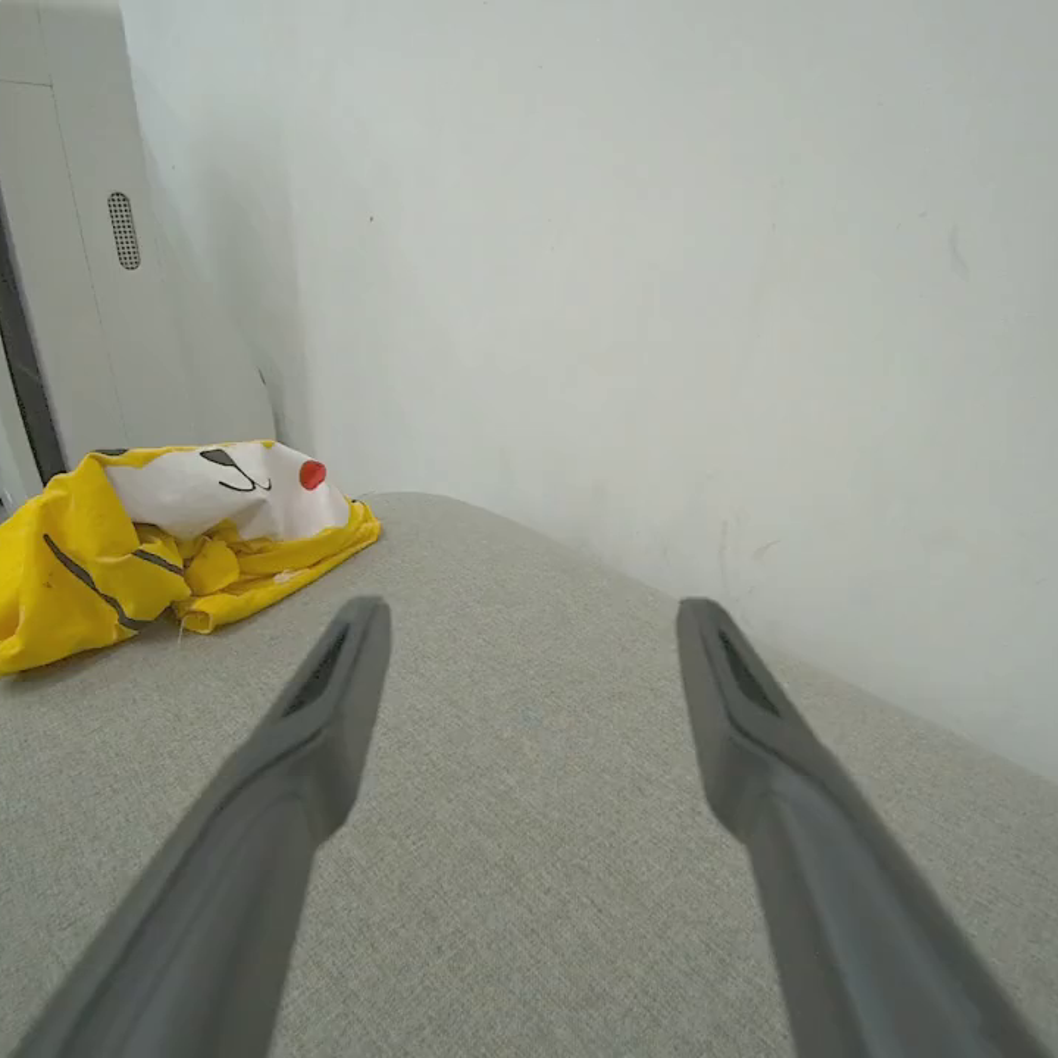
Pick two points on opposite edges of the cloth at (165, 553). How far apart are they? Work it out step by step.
Actual size ≈ 9.3 cm
Opposite edges: (143, 450), (179, 618)
Size in pixels = √((179 − 143)² + (618 − 450)²) = 172 px
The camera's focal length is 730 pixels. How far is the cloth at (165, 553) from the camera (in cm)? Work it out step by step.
Depth = focal length × actual size / size in pixels = 730 × 9.3 / 172 = 39.5 cm
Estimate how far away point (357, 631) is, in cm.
9.9
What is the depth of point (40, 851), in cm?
26.4
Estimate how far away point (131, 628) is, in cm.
38.3
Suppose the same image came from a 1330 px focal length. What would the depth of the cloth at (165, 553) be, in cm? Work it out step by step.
Depth = focal length × actual size / size in pixels = 1330 × 9.3 / 172 = 71.9 cm
